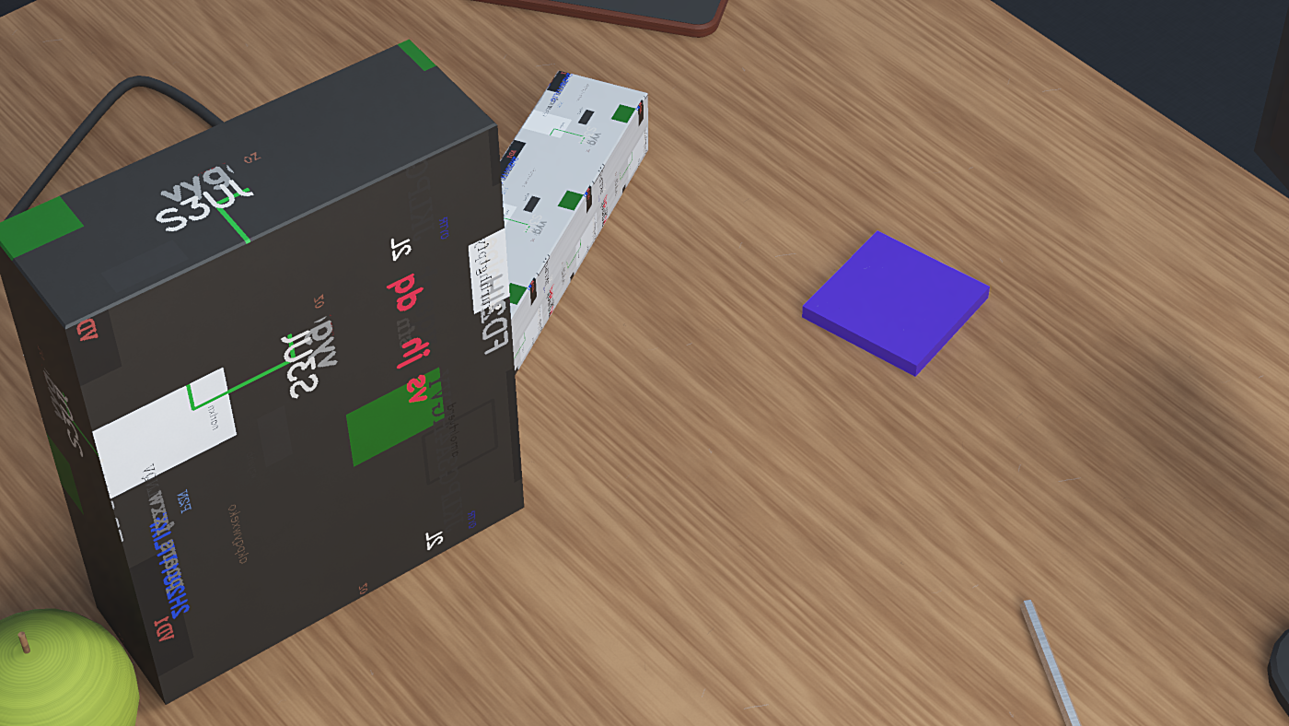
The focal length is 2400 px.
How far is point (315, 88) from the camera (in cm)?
85.6
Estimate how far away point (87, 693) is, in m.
0.871
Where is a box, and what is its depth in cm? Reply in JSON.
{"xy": [275, 361], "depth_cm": 84.9}
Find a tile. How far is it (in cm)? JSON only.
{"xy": [896, 302], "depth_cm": 106.9}
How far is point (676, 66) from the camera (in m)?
1.191
